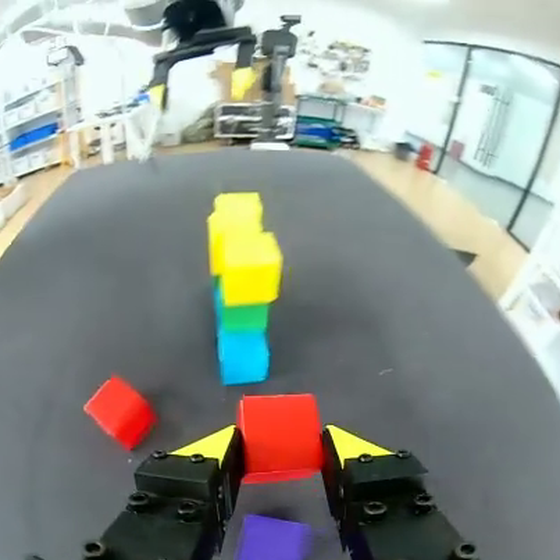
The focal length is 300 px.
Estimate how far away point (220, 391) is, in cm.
19.4
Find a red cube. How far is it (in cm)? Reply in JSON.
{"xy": [121, 410], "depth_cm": 14.3}
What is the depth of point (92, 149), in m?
2.811
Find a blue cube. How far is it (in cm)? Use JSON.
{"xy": [242, 350], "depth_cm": 18.7}
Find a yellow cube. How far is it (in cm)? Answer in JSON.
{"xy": [253, 260], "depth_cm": 15.3}
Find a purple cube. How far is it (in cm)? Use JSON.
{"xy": [273, 548], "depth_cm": 10.8}
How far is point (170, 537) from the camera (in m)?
0.052
